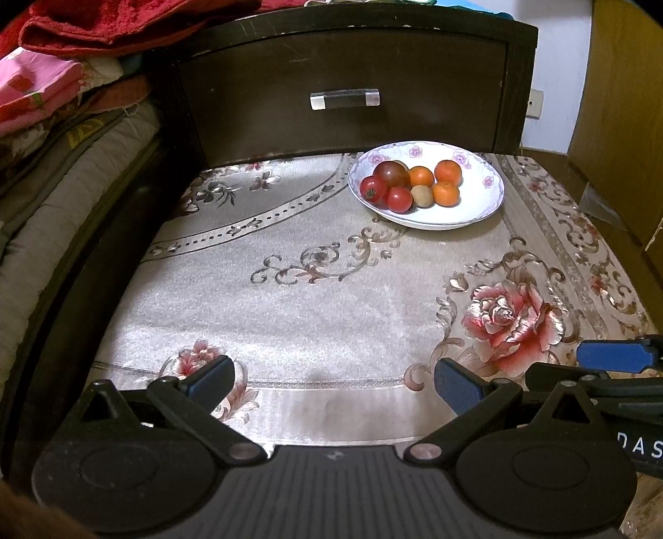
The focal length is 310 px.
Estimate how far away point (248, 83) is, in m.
0.334
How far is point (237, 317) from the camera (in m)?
0.263
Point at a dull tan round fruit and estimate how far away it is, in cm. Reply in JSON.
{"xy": [422, 195], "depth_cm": 31.2}
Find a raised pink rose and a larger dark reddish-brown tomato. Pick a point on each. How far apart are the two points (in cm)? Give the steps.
Raised pink rose: at (511, 312), depth ≈ 23.5 cm
Larger dark reddish-brown tomato: at (390, 174), depth ≈ 31.4 cm
Offset across the image ≈ 17.1 cm
Depth offset = 31.4 - 23.5 = 7.9 cm
Total distance = √(offset across the image² + depth offset²) = √(17.1² + 7.9²) = 18.8 cm
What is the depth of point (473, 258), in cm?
27.9
